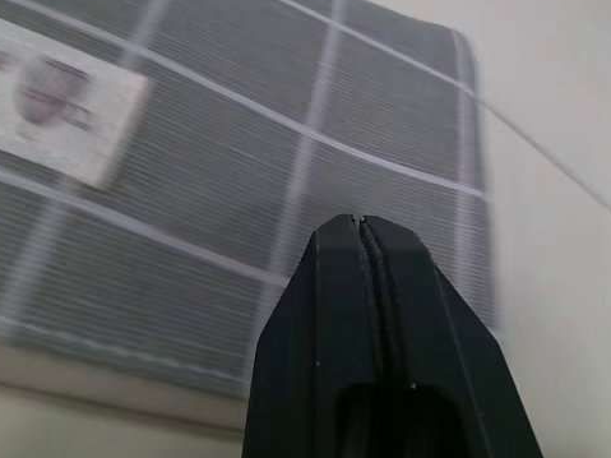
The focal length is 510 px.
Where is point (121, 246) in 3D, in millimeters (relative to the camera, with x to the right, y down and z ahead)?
(-36, 3, 97)

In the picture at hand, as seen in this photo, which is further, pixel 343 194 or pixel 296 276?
pixel 343 194

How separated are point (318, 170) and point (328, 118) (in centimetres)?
2.1

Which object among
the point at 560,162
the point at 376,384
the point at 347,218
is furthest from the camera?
the point at 560,162

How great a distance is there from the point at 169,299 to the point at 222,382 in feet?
0.06

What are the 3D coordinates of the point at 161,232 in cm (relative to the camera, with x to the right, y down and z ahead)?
(-2.9, 0.1, 10.1)

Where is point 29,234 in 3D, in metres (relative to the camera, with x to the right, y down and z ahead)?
(-0.051, 0.001, 0.092)

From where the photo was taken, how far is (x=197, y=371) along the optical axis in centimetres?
9.0

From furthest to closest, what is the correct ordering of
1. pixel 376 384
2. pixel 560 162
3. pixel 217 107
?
pixel 560 162 → pixel 217 107 → pixel 376 384

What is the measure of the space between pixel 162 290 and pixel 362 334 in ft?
0.14

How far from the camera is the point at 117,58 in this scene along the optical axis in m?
0.12

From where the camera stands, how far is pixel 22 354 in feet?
0.27

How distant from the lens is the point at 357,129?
13.2 cm

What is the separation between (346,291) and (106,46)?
0.08m

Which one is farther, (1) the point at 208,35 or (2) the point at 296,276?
(1) the point at 208,35

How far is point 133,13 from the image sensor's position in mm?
122

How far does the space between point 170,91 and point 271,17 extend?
4.4 centimetres

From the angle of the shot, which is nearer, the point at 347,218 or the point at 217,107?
the point at 347,218

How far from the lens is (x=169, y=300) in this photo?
89 millimetres

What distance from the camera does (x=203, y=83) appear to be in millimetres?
120

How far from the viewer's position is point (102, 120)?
0.353 feet

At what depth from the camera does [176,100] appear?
0.382 ft
